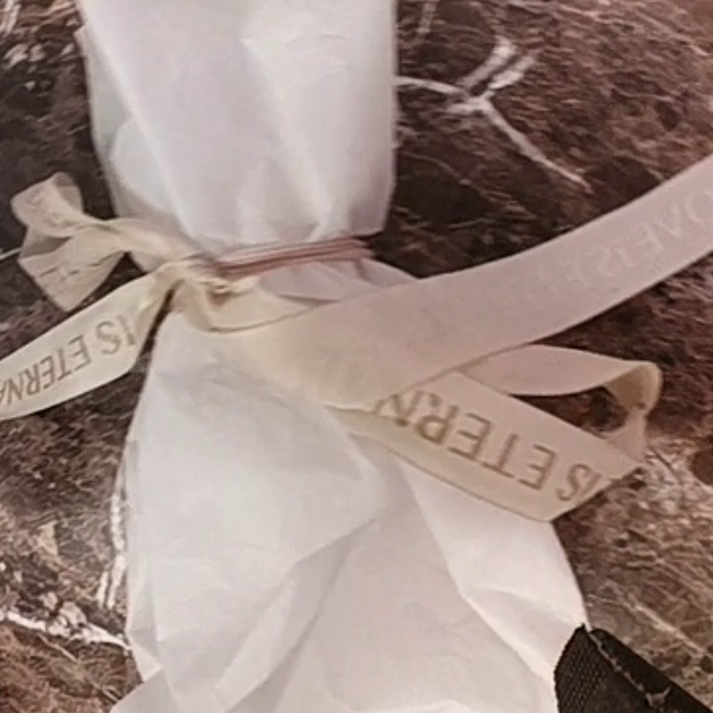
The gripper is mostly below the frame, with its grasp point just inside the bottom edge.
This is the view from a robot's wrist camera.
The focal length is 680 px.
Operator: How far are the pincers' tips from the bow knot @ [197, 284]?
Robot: Around 4 in.
